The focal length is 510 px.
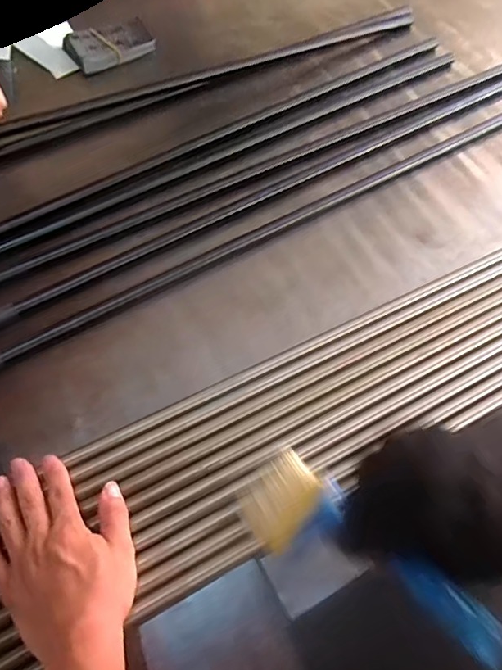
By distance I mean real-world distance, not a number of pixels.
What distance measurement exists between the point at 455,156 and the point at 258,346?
0.419m

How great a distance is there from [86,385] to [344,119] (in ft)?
1.717

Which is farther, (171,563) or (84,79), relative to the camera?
(84,79)

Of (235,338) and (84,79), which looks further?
(84,79)

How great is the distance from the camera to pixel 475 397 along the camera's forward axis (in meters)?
0.544

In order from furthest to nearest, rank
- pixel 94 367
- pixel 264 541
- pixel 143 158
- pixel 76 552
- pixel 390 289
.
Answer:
1. pixel 143 158
2. pixel 390 289
3. pixel 94 367
4. pixel 264 541
5. pixel 76 552

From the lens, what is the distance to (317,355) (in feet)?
1.867

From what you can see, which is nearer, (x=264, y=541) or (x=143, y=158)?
(x=264, y=541)

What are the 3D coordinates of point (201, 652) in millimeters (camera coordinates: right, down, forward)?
(-42, 269, 433)

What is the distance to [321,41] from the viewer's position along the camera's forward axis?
798 millimetres

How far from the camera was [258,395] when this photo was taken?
0.543 metres

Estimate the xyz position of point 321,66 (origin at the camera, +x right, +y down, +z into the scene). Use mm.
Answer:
(108, -412, 790)

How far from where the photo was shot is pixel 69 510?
0.437 m

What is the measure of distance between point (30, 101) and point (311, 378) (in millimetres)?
576

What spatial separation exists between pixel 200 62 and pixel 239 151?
0.724 feet

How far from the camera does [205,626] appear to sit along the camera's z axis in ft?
1.449

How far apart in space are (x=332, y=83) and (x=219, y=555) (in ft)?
2.279

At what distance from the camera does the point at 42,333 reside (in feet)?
1.882

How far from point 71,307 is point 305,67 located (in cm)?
50.8

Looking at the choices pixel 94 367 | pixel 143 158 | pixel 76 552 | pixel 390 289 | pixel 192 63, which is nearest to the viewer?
pixel 76 552

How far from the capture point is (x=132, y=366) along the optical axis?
548 mm

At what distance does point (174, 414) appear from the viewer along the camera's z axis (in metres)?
0.530

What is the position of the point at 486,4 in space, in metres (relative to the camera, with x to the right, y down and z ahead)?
(0.406, -0.570, 0.888)
